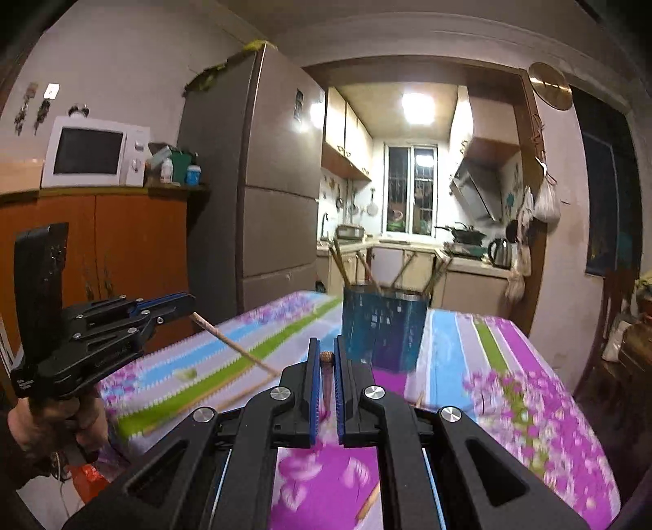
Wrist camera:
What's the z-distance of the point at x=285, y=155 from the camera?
roughly 99.7 centimeters

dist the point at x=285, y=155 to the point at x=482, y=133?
roughly 131.1 centimeters

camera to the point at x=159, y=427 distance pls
roughly 22.2 centimeters

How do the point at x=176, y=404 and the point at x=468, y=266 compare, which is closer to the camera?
the point at x=176, y=404

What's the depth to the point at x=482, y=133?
roughly 121.8 centimeters

